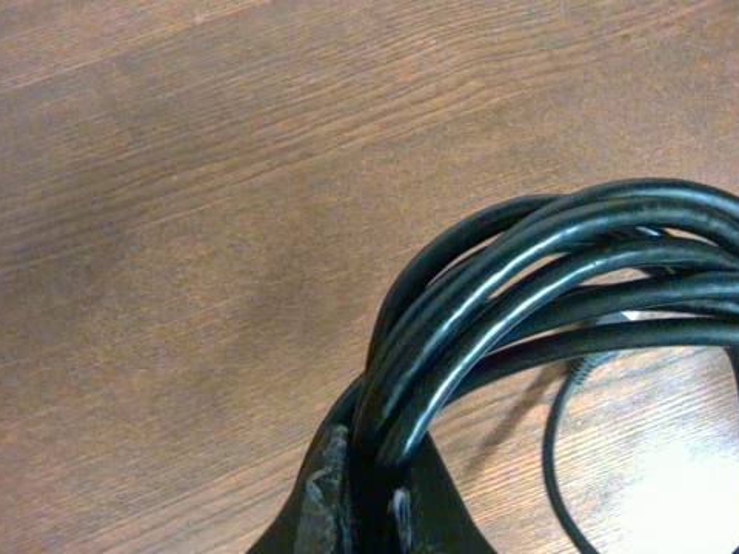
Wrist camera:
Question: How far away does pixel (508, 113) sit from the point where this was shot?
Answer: Approximately 27.6 cm

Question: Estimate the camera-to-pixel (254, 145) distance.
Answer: Approximately 27.8 cm

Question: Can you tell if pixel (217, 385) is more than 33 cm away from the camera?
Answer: No

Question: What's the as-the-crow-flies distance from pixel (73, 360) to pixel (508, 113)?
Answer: Approximately 26.8 cm

